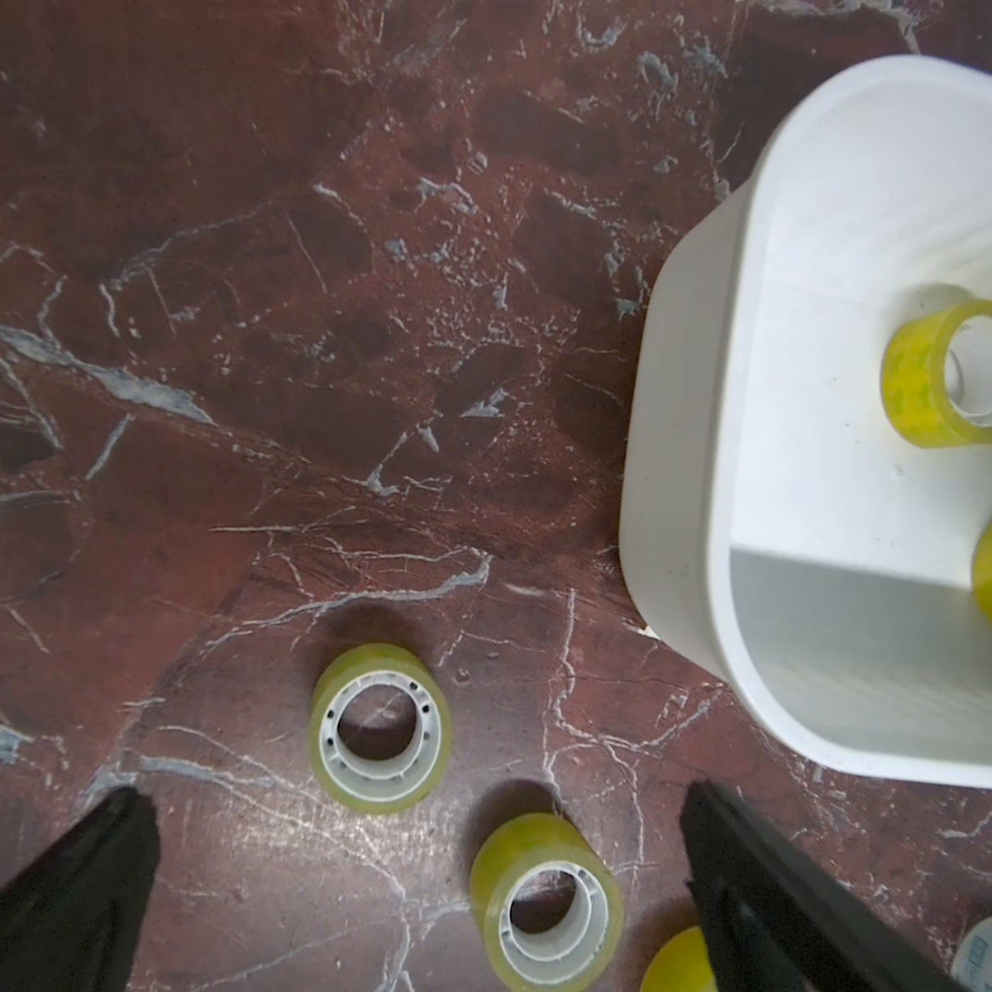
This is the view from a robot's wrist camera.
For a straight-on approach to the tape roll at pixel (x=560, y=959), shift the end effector 4.4cm to the right and 11.4cm down.
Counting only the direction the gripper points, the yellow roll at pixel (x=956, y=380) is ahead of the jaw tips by 13.2cm.
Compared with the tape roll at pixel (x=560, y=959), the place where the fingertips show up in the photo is higher.
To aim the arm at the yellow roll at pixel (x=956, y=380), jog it 19.3cm to the right and 3.2cm up.
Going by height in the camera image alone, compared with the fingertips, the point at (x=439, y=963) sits lower.
